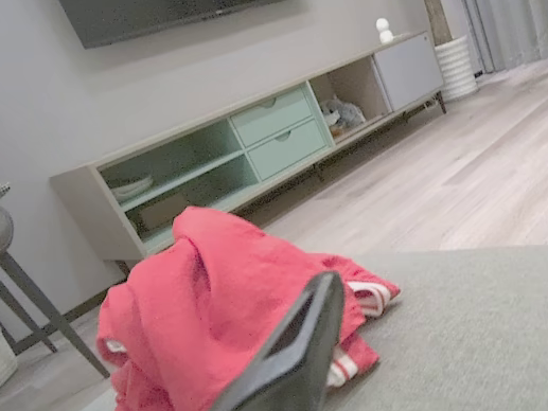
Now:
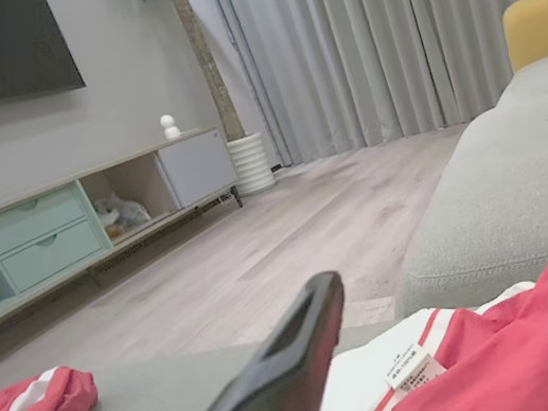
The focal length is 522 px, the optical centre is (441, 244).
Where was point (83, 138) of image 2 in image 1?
[310, 42]
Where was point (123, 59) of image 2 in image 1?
out of view
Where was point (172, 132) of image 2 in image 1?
[386, 36]
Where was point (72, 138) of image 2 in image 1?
[302, 41]
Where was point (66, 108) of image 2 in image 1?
[297, 12]
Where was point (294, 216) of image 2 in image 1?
[497, 124]
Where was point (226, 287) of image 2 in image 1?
[433, 190]
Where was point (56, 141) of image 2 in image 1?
[289, 44]
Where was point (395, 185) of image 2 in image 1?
out of view
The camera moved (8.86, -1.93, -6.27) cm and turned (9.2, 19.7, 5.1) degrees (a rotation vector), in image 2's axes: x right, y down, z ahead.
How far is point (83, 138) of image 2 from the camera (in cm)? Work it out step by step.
Match in image 1: (310, 42)
Lens distortion: small
With the camera's turn undone = (310, 42) rotated by (-9.2, -19.7, -5.1) degrees = (88, 131)
Shift in y = 131 - 138 = -7 px, too small to triangulate
Depth by eye: about 261.1 cm
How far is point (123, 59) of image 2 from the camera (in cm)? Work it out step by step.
Match in image 1: out of view, so can't triangulate
Depth by eye: about 291.5 cm
